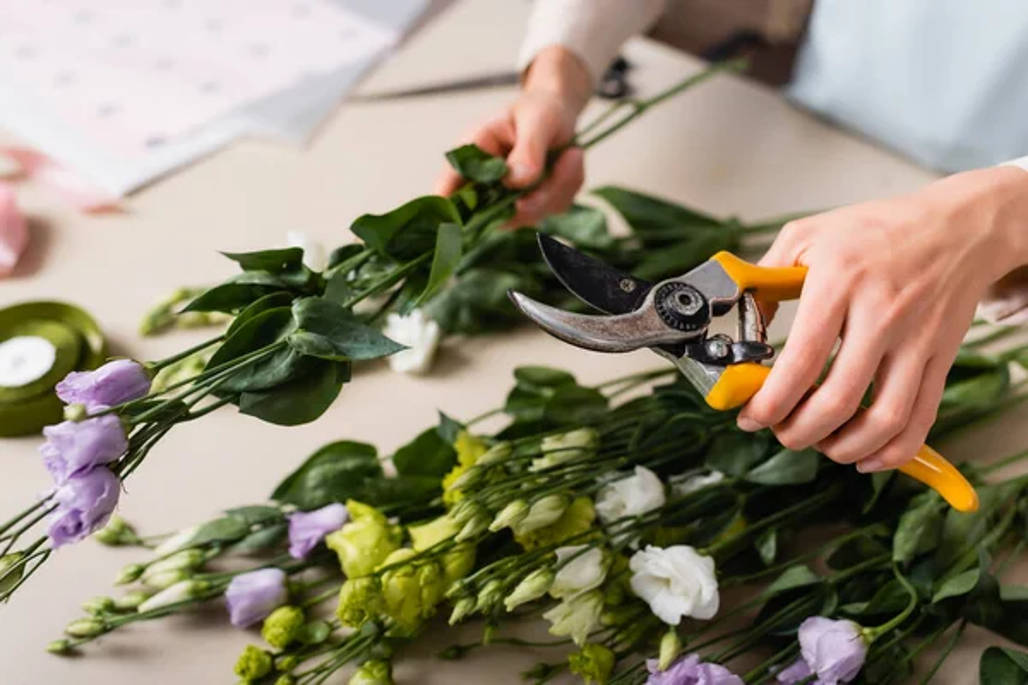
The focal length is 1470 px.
Give your best guess for how wide the pruning shears near (691, 336) is.
Answer: around 5 cm
Please, the length of the pruning shears near (691, 336)?
Answer: around 20 cm
How much distance separates the camera from the pruning shears near (691, 336)?
Answer: around 59 cm
